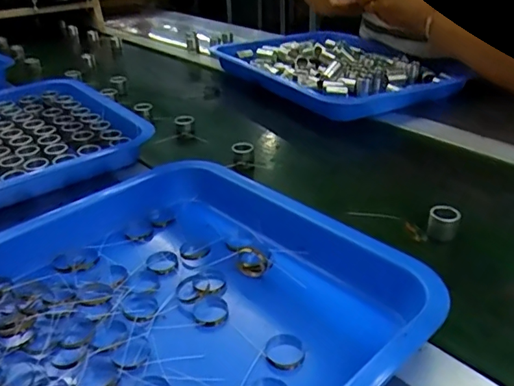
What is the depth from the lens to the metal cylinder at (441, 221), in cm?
45.1
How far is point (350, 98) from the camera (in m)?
0.810
